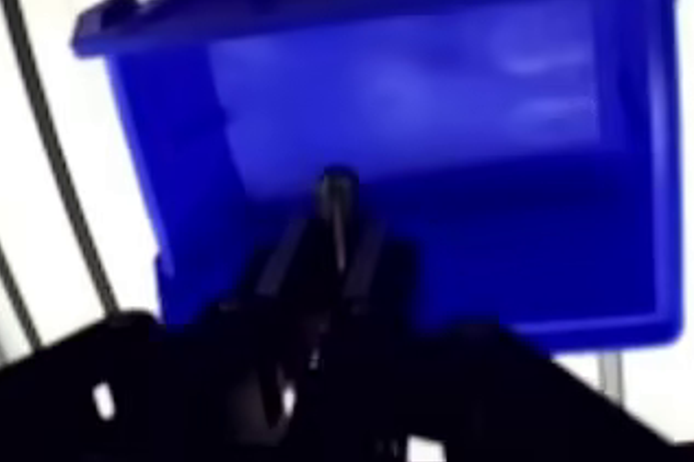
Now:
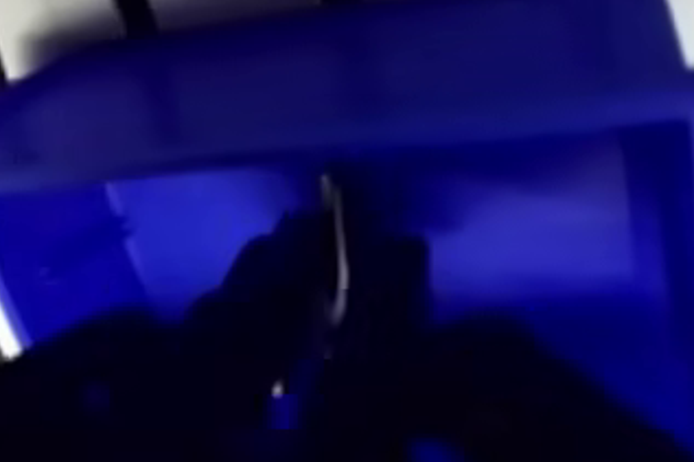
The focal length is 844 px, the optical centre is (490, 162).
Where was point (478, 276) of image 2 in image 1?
[490, 140]
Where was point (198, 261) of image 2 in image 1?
[282, 136]
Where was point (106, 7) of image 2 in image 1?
out of view
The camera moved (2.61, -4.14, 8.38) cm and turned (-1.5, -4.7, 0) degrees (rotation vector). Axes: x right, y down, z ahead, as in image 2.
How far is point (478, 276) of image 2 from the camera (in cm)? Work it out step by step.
Same point in image 1: (490, 140)
Lens distortion: small
With the camera's turn undone = (490, 140) rotated by (1.5, 4.7, 0) degrees = (559, 118)
Shift in y = 118 - 276 = -158 px
Pixels from centre = 118 - 162 = -44 px
Depth = (focal length × move down - pixels from centre × move ahead) / shift = (844 × (-4.14) - (-44) × 8.38) / (-158) = (-3494.16 - (-368.72)) / (-158) = -3125.44 / (-158) = 19.8 cm
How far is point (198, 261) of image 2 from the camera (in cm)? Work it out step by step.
Same point in image 1: (282, 136)
Lens distortion: too large to triangulate
Estimated depth ≈ 20.2 cm
